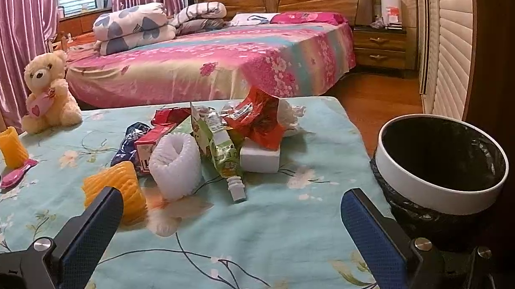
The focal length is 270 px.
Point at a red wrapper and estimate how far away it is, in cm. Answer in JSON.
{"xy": [254, 116], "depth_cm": 32.4}
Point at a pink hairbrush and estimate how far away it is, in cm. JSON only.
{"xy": [14, 177], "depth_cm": 35.0}
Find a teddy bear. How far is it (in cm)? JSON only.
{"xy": [52, 104], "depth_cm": 56.6}
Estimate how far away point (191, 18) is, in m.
2.15
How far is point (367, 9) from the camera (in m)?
2.01
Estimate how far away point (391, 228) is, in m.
0.07
